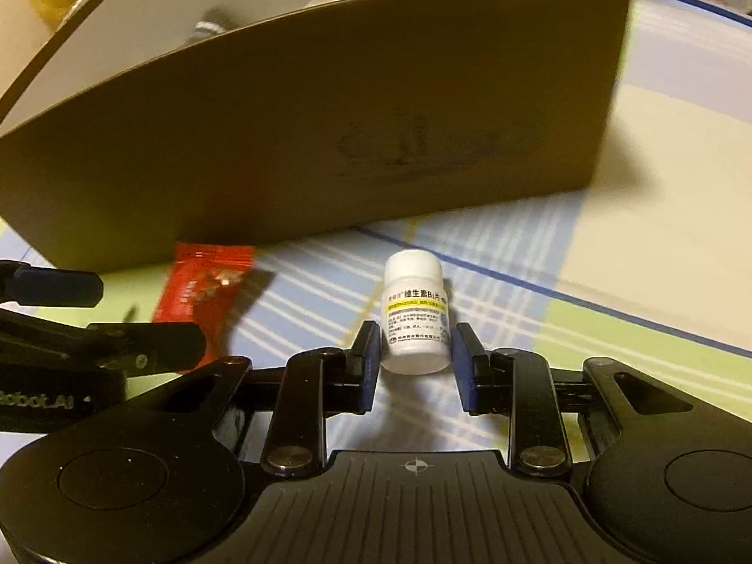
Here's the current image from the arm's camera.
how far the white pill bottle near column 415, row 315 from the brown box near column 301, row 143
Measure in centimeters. Estimated: 8.4 centimeters.
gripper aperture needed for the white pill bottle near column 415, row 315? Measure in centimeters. Approximately 2.3 centimeters.
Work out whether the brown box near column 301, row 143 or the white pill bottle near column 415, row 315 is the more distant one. The brown box, I'd say.
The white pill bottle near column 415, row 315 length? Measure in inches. Roughly 1.7 inches at its longest.
